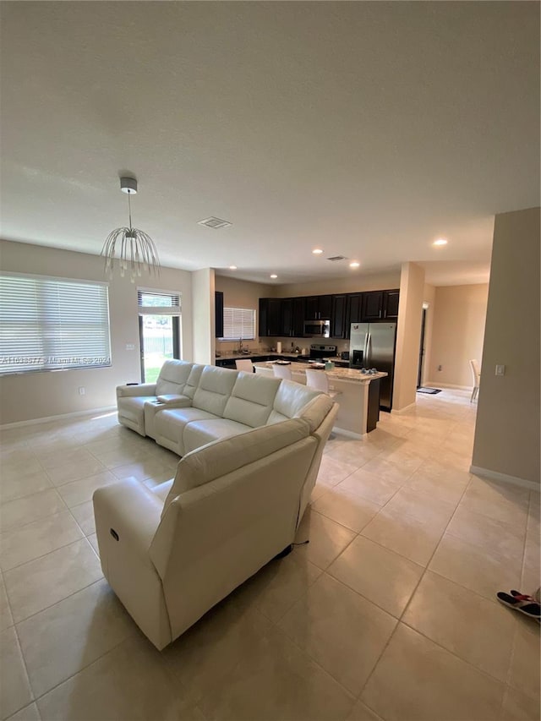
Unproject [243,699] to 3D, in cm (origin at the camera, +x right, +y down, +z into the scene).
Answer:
(-11, 141, 121)

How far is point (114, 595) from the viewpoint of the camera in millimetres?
1709

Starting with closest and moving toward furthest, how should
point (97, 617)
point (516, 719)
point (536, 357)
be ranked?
point (516, 719)
point (97, 617)
point (536, 357)

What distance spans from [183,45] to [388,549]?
3.05 meters

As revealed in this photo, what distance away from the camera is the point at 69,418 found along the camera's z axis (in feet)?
15.6

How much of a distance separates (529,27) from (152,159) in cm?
206

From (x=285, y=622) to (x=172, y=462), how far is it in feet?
7.23

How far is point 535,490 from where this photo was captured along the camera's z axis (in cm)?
290

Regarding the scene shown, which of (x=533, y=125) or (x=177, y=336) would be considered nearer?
(x=533, y=125)

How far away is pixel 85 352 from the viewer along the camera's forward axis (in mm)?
5008

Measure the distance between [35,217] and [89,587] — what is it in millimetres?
3609

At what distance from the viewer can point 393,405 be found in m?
5.42

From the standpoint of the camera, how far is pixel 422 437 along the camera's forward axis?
4266mm

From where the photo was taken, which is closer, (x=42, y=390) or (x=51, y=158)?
(x=51, y=158)

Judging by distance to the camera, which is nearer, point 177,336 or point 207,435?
point 207,435

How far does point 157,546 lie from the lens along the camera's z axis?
124 cm

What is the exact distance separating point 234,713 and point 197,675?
0.22 meters

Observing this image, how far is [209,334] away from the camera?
20.1ft

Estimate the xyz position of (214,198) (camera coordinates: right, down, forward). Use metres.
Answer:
(-0.51, -1.49, 2.66)

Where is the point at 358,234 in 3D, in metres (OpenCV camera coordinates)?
(1.11, -1.58, 3.64)

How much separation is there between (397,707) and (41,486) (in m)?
3.17

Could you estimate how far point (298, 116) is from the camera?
1.61m

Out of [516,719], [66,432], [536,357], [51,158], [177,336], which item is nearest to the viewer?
[516,719]
